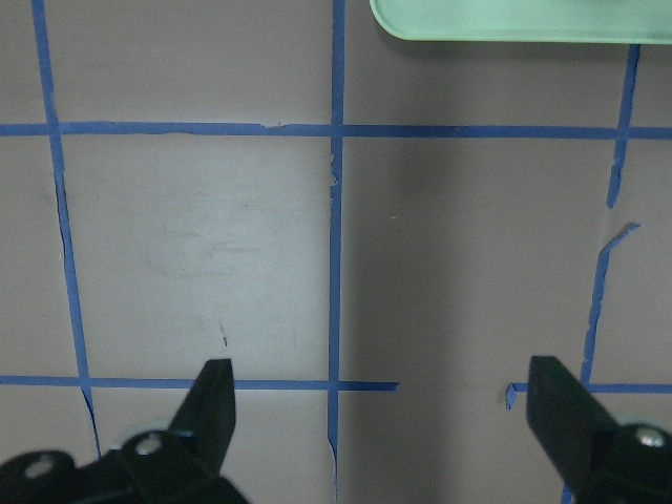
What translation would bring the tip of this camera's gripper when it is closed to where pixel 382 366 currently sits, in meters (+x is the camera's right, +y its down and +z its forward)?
(0.025, 0.072, 0.306)

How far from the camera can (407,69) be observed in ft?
1.307

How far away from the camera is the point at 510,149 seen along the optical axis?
1.357 feet

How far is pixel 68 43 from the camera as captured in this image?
0.395m

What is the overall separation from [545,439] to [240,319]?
353 mm

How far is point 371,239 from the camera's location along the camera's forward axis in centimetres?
43.4

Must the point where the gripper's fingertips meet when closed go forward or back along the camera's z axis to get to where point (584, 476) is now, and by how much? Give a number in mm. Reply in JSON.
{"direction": "back", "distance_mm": 53}

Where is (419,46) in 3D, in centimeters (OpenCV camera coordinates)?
(6.0, -16.3, 39.4)

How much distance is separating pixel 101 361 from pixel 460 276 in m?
0.345

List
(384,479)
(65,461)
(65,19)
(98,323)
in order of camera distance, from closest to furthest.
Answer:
(65,461) < (65,19) < (98,323) < (384,479)

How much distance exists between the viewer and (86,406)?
478 mm

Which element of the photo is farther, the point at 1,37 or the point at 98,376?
the point at 98,376

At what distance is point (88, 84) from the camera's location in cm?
40.2

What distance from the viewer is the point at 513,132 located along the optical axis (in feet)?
1.345

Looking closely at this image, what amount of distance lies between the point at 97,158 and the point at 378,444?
371 mm

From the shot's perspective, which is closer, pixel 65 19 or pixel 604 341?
pixel 65 19

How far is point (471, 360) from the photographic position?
46.3 centimetres

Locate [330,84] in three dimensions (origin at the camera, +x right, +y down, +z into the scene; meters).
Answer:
(-0.012, -0.135, 0.401)

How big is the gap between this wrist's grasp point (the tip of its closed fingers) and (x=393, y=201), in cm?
28.0

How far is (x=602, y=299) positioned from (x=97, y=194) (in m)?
0.459

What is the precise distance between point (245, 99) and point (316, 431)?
1.040ft

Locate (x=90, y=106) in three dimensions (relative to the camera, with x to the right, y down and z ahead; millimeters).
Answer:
(-210, -119, 407)

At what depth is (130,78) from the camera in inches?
15.78

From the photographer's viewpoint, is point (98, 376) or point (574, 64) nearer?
point (574, 64)

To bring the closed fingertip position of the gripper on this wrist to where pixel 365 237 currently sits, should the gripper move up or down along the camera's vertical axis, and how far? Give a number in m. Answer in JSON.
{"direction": "up", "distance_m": 0.050}

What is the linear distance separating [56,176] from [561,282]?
0.453 meters

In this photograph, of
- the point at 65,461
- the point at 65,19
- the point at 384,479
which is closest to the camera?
the point at 65,461
